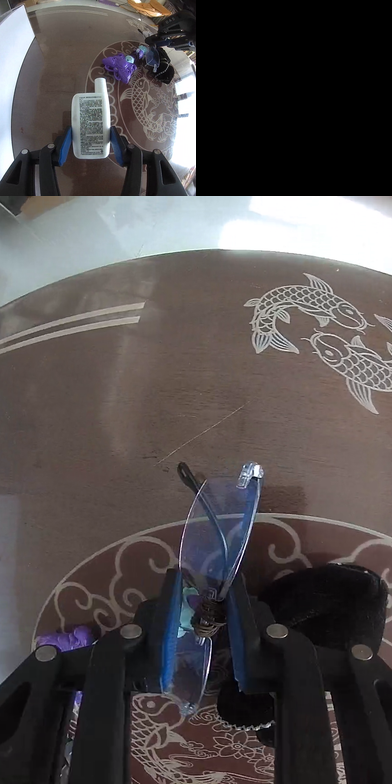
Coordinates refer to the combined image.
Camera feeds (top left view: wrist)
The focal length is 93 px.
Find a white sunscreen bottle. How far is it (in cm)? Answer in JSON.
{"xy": [91, 120], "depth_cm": 11.1}
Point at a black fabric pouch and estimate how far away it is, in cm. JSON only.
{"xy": [163, 70], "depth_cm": 15.6}
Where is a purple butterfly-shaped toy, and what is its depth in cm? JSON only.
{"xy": [118, 66], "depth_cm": 15.1}
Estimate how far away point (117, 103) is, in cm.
15.5
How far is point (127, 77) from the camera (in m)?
0.152
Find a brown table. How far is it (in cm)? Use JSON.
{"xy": [65, 53], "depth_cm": 15.6}
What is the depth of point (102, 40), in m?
0.174
